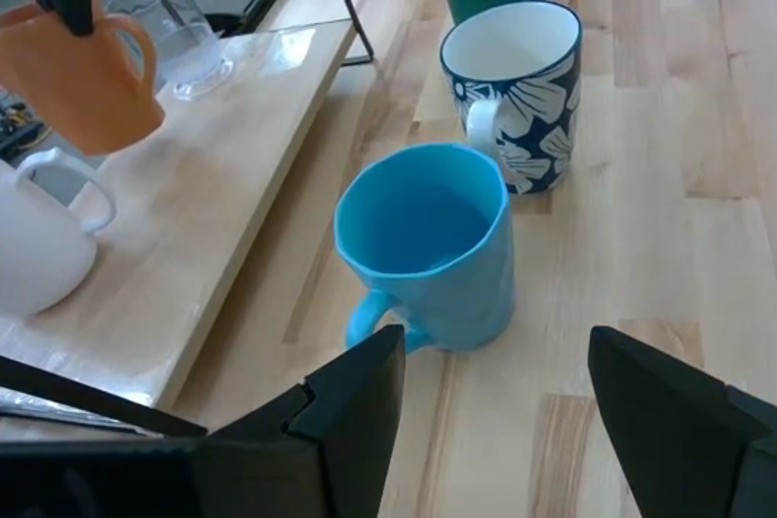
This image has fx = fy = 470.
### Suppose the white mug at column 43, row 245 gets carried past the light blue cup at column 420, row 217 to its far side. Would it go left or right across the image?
right

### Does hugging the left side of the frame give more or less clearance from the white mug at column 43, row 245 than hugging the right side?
less

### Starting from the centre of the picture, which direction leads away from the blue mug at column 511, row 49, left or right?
left

